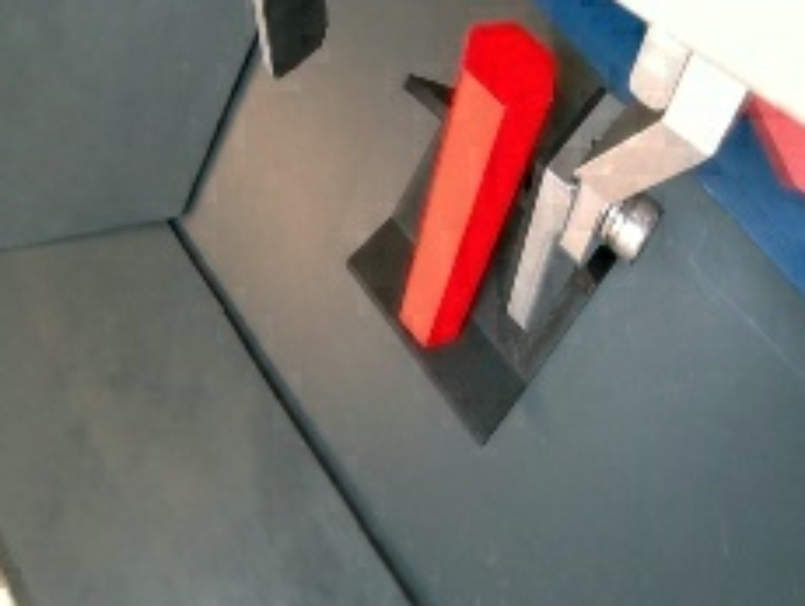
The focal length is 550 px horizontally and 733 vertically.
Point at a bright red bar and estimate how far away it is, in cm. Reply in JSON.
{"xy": [498, 113], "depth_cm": 20.9}
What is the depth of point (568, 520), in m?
0.33
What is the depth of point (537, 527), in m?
0.34
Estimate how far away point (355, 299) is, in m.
0.39
